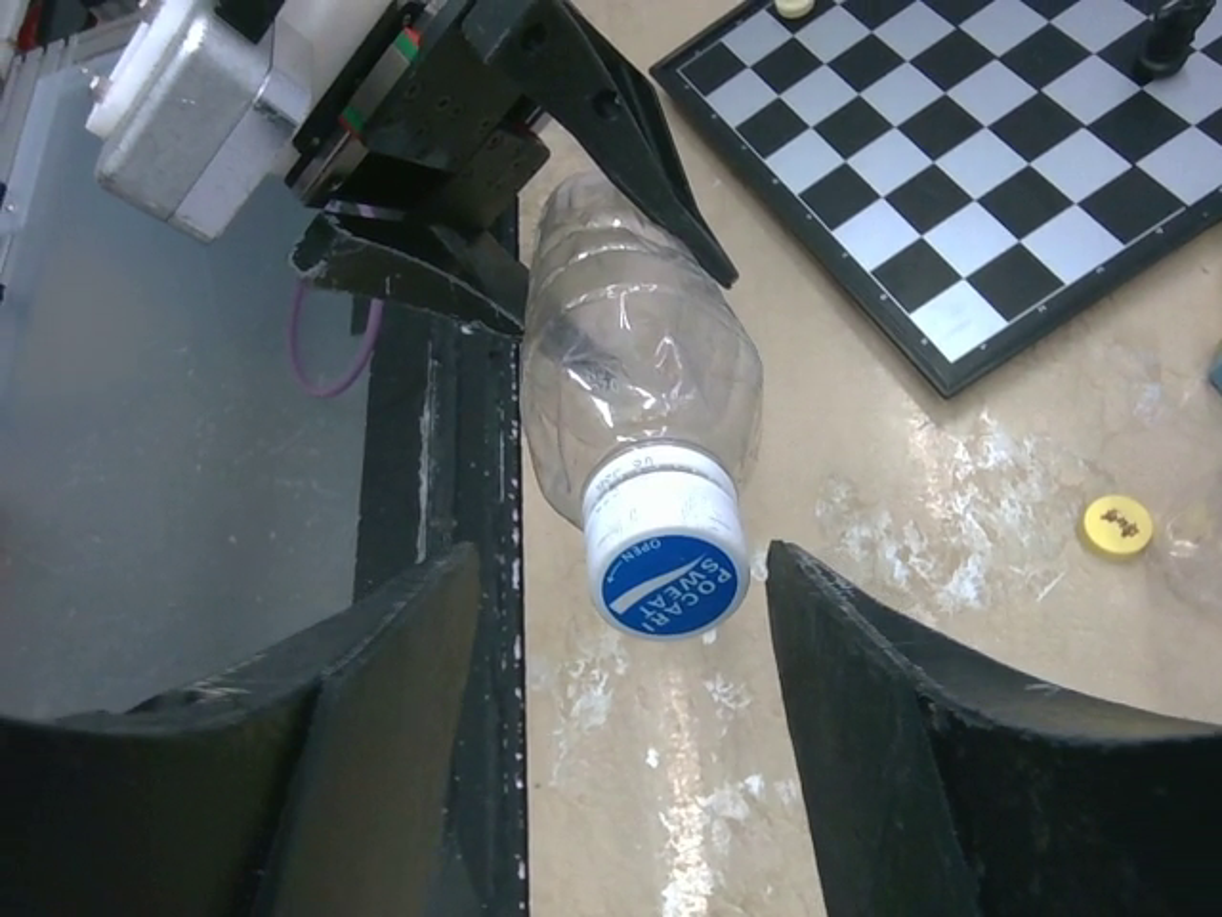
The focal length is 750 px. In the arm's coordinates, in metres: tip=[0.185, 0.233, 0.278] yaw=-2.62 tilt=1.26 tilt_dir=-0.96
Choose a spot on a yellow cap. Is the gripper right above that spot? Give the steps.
Yellow cap: pixel (1117, 526)
Going straight down, the gripper lands at: (619, 560)
Error right in the picture ≈ 0.170 m
Error up in the picture ≈ 0.066 m
Picture right, in the arm's axes = (cos(yaw), sin(yaw)) = (cos(-2.62), sin(-2.62)) = (-0.867, -0.498)
Picture up, in the arm's axes = (-sin(yaw), cos(yaw)) = (0.498, -0.867)
Move = error right * picture right + error up * picture up = 0.170 * (-0.867, -0.498) + 0.066 * (0.498, -0.867) = (-0.115, -0.142) m
Goal = tip + move = (0.185, 0.233) + (-0.115, -0.142) = (0.070, 0.091) m
Distance to move = sqrt((-0.115)^2 + (-0.142)^2) = 0.183 m
Lined up (within 0.02 m)? 0.183 >= 0.02, so no
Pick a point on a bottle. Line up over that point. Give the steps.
Bottle: pixel (642, 373)
Going straight down, the gripper lands at: (619, 560)
Error right in the picture ≈ 0.005 m
Error up in the picture ≈ 0.039 m
Picture right, in the arm's axes = (cos(yaw), sin(yaw)) = (cos(-2.62), sin(-2.62)) = (-0.867, -0.498)
Picture up, in the arm's axes = (-sin(yaw), cos(yaw)) = (0.498, -0.867)
Move = error right * picture right + error up * picture up = 0.005 * (-0.867, -0.498) + 0.039 * (0.498, -0.867) = (0.015, -0.036) m
Goal = tip + move = (0.185, 0.233) + (0.015, -0.036) = (0.200, 0.197) m
Distance to move = sqrt(0.015^2 + (-0.036)^2) = 0.039 m
Lined up before moving (within 0.02 m)? 0.039 >= 0.02, so no
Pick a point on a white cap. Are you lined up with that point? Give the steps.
White cap: pixel (669, 568)
Going straight down, the gripper lands at: (619, 560)
Error right in the picture ≈ 0.013 m
Error up in the picture ≈ -0.006 m
Picture right, in the arm's axes = (cos(yaw), sin(yaw)) = (cos(-2.62), sin(-2.62)) = (-0.867, -0.498)
Picture up, in the arm's axes = (-sin(yaw), cos(yaw)) = (0.498, -0.867)
Move = error right * picture right + error up * picture up = 0.013 * (-0.867, -0.498) + (-0.006) * (0.498, -0.867) = (-0.014, -0.001) m
Goal = tip + move = (0.185, 0.233) + (-0.014, -0.001) = (0.171, 0.232) m
Distance to move = sqrt((-0.014)^2 + (-0.001)^2) = 0.014 m
Lined up (within 0.02 m)? 0.014 < 0.02, so yes
